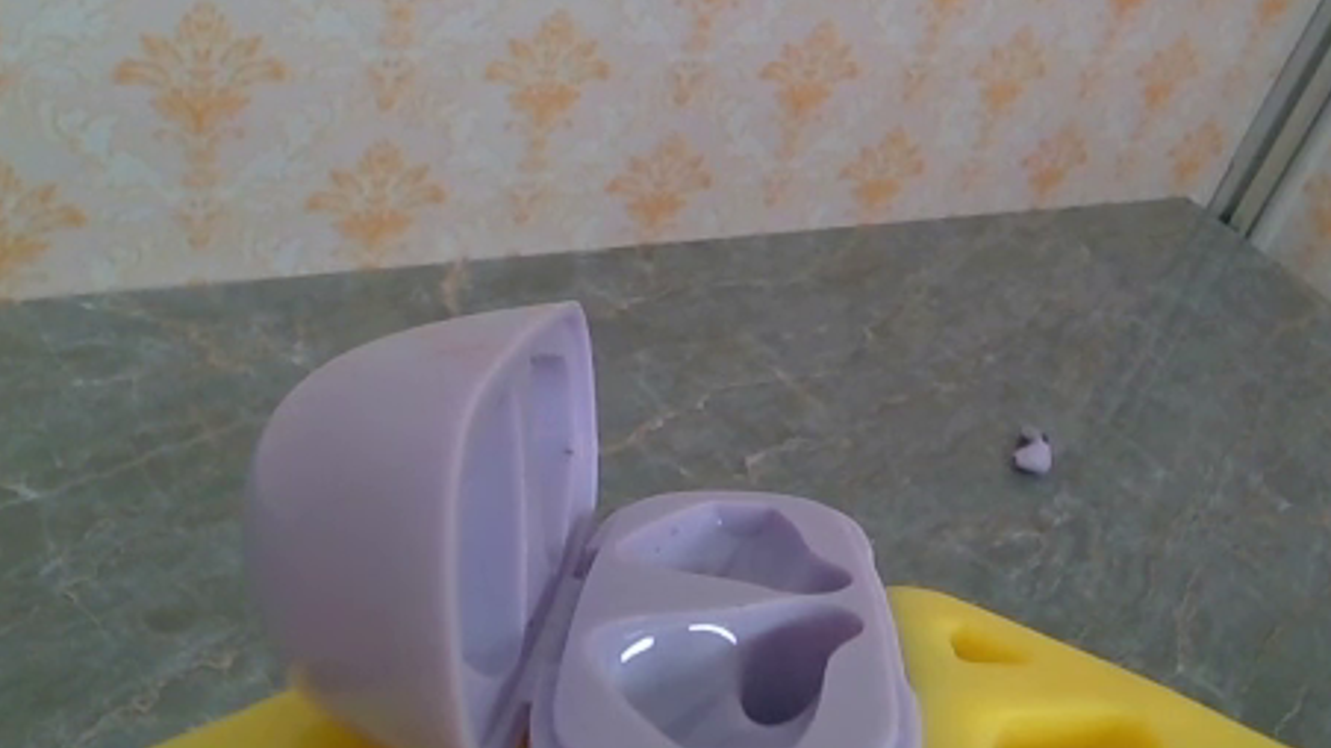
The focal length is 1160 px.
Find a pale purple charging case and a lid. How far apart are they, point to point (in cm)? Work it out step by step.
Pale purple charging case: pixel (699, 667), depth ≈ 7.2 cm
Lid: pixel (422, 475), depth ≈ 5.9 cm
Gap in the image plane ≈ 2.0 cm
Depth gap = 7.2 - 5.9 = 1.3 cm
Total distance = sqrt(gap in the image plane^2 + depth gap^2) = sqrt(2.0^2 + 1.3^2) = 2.4 cm
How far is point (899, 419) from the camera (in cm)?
52.5
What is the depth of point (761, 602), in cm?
7.4
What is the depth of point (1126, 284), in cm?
69.3
